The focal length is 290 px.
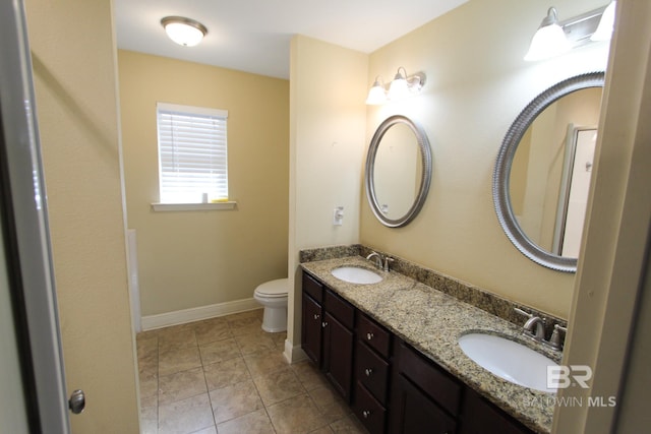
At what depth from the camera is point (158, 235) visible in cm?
272

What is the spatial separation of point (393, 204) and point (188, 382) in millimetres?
1985

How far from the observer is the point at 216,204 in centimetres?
292

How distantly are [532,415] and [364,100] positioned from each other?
86.7 inches

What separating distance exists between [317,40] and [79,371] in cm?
232

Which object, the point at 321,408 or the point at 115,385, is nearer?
the point at 115,385

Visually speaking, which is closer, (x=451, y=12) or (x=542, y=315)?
(x=542, y=315)

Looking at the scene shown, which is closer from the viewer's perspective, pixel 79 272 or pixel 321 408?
pixel 79 272

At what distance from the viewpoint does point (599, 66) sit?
114 centimetres

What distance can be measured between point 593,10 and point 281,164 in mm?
2567

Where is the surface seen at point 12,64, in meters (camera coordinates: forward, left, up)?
(0.38, 0.40, 0.20)

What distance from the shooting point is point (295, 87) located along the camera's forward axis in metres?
2.10

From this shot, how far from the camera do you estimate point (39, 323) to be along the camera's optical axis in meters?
0.44

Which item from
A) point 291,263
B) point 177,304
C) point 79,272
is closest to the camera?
point 79,272

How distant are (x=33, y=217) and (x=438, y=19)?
213cm

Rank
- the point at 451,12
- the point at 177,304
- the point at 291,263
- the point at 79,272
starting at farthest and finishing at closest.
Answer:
the point at 177,304
the point at 291,263
the point at 451,12
the point at 79,272

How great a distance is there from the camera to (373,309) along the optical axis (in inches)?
60.2

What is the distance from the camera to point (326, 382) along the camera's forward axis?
216 centimetres

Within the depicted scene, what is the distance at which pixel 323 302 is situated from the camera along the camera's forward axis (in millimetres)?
2008

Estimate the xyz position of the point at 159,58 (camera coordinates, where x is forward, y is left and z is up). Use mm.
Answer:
(2539, 1451, 1384)

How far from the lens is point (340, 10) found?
1754mm

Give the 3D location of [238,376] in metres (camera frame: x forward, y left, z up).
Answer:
(2.19, 0.65, -1.20)

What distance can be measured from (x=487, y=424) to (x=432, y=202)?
1207 mm
